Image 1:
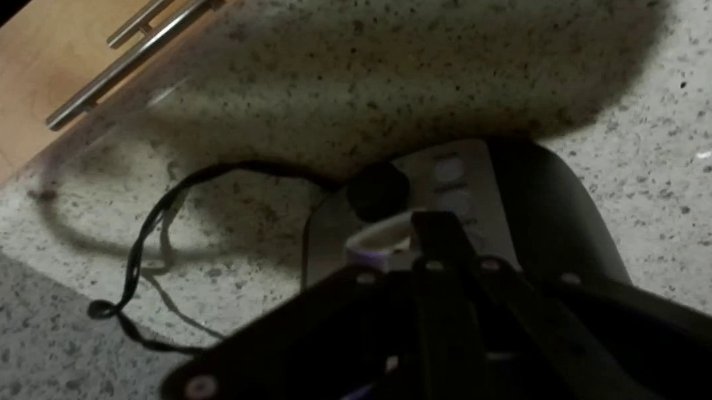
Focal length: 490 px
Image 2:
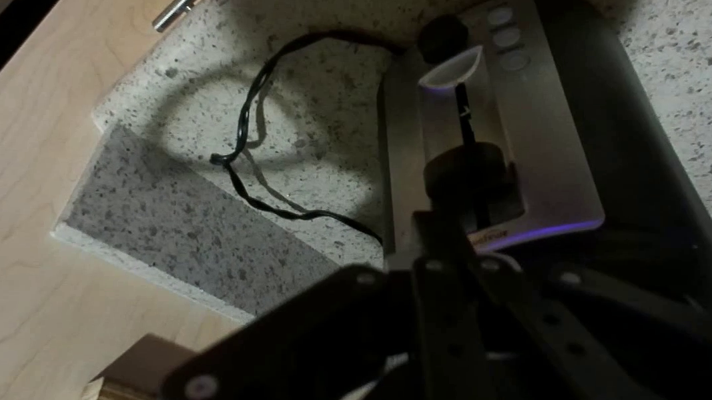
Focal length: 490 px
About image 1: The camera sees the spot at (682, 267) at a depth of 0.333 m.
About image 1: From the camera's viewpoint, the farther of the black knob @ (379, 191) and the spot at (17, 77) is the spot at (17, 77).
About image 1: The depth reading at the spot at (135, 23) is 0.422 m.
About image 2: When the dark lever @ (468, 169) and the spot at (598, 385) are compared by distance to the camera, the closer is the spot at (598, 385).
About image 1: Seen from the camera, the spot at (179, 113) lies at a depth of 0.241 m.
